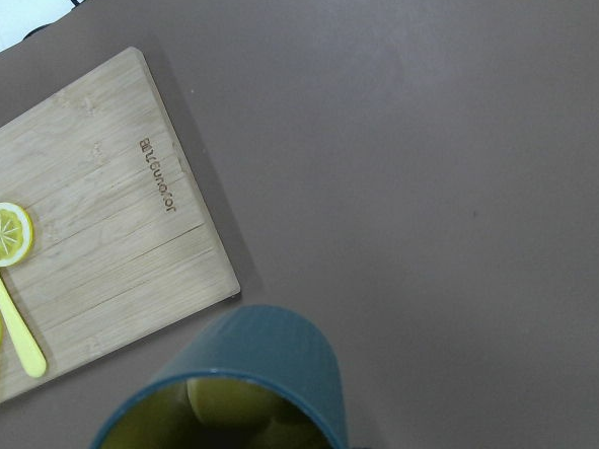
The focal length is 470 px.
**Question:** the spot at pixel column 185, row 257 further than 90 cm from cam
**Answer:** No

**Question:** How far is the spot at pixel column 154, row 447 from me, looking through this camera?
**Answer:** 18.4 cm

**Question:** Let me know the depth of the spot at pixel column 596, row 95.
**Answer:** 33.6 cm

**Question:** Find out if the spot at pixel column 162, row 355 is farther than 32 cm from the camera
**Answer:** Yes

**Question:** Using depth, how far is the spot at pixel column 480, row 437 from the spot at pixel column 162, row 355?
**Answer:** 27.1 cm

